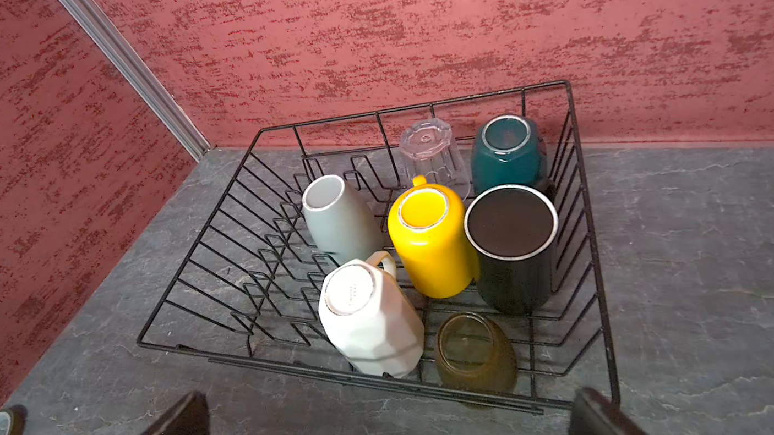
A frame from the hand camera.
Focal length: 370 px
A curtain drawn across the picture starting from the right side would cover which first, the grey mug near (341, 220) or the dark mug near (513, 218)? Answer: The dark mug
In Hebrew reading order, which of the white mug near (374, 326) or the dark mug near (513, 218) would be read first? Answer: The dark mug
